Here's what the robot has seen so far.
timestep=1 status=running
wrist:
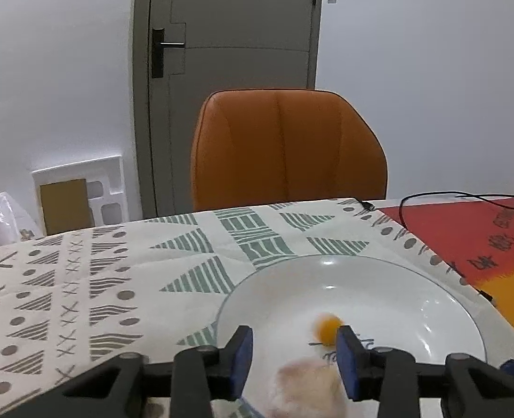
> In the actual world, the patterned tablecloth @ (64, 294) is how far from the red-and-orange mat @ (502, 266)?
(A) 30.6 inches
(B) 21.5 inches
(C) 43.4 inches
B
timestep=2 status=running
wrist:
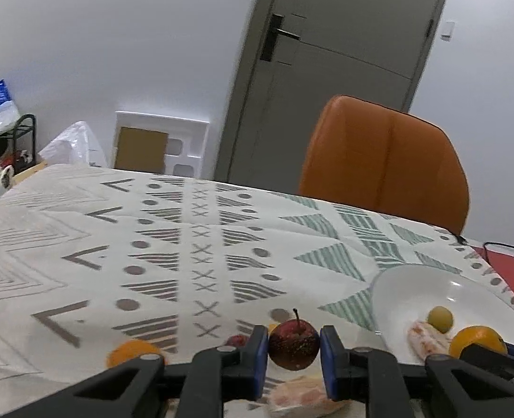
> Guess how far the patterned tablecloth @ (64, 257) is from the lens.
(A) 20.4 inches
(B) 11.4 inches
B
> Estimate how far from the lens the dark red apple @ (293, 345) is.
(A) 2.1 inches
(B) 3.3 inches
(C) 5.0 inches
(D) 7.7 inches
C
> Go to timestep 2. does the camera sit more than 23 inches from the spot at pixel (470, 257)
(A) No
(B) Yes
A
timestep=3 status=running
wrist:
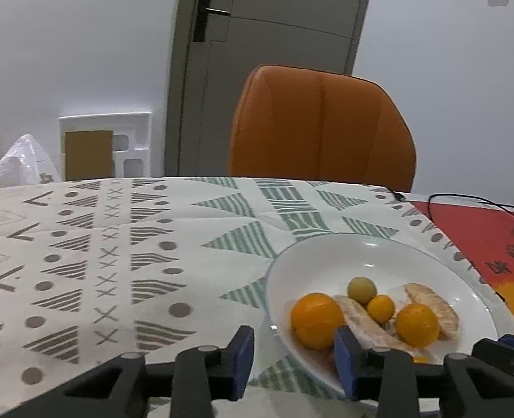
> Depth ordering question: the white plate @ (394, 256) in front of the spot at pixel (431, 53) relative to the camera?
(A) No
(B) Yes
B
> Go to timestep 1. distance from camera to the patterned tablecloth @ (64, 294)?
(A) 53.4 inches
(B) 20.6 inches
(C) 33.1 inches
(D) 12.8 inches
D
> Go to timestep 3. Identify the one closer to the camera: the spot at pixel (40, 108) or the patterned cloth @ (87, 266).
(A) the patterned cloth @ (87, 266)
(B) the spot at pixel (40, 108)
A
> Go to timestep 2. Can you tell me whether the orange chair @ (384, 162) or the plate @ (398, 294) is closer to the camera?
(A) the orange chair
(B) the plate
B
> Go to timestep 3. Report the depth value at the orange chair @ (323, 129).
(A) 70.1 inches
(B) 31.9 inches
B
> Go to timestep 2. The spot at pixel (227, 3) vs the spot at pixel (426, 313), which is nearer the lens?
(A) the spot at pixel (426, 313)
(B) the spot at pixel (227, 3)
A
